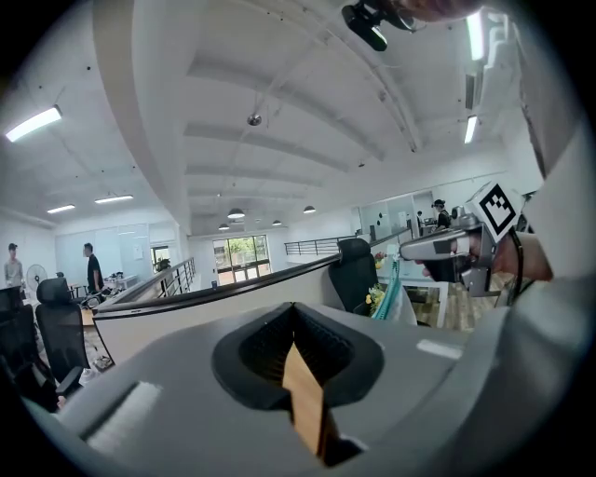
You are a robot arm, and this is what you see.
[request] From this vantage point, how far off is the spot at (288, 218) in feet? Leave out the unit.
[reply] 22.8
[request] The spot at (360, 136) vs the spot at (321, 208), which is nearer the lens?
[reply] spot at (360, 136)
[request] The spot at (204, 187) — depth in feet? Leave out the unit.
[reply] 14.4
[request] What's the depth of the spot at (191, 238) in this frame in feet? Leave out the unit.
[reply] 18.0
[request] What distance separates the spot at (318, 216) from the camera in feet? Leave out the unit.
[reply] 20.9
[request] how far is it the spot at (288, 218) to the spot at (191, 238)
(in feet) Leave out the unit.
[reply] 15.3
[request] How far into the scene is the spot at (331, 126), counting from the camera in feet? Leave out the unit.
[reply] 8.2
